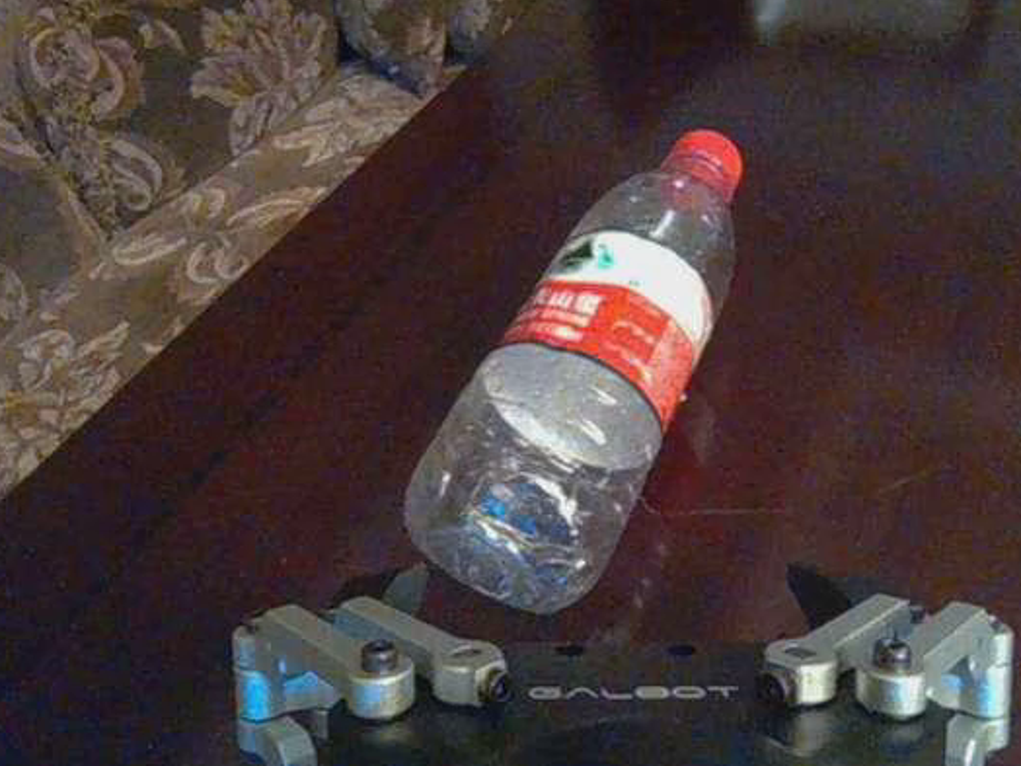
The bottle is approximately 0.058 metres in width.
From the lens, the bottle is about 0.226 metres away.
In the real scene, the bottle seen at (530, 476) and the red label seen at (608, 322) are separated by 0.055 metres, point to point.
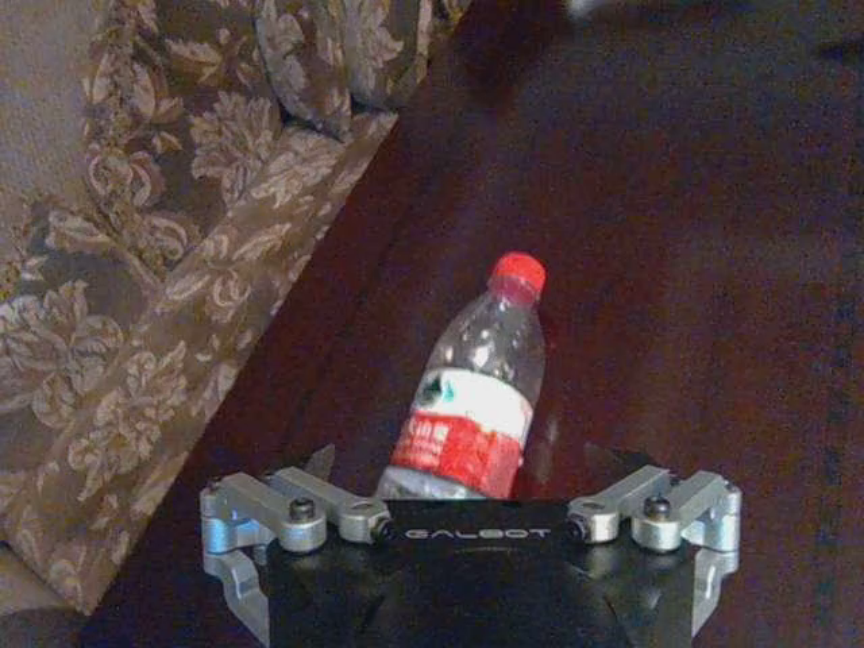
The red label is approximately 0.030 metres in width.
From the lens, the red label is about 0.258 metres away.
